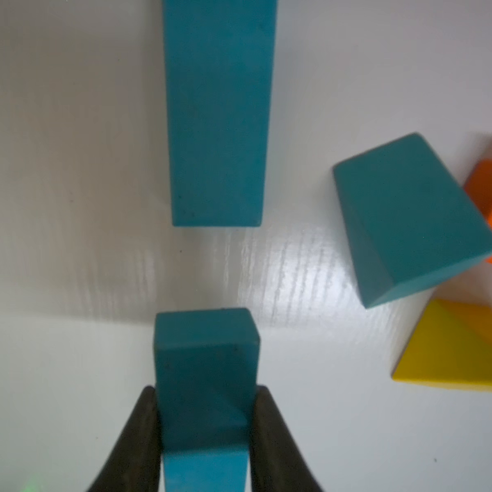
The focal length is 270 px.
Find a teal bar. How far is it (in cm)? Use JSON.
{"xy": [219, 35], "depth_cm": 7.0}
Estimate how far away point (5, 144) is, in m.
0.094
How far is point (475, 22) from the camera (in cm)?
7.8
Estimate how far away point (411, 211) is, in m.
0.082
